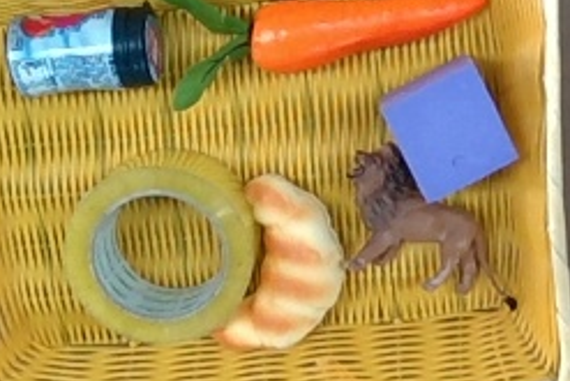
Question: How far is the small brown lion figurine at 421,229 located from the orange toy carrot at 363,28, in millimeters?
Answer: 127mm

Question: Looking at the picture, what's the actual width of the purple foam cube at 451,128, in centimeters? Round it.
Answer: 6cm

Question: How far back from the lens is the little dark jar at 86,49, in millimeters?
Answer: 507mm

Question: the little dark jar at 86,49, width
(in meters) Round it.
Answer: 0.04m

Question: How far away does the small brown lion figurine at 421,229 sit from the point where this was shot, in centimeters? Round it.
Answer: 55cm

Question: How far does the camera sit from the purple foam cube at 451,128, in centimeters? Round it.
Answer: 51cm

